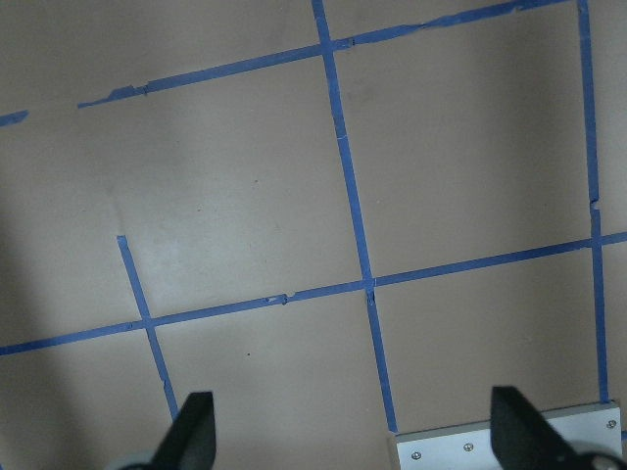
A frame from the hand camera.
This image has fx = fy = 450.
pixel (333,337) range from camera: 0.502 m.
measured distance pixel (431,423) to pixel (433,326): 0.123 m.
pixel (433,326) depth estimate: 0.497 m.
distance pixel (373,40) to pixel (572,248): 0.294 m.
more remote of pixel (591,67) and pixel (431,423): Pixel (431,423).
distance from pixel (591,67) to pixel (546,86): 0.045 m.
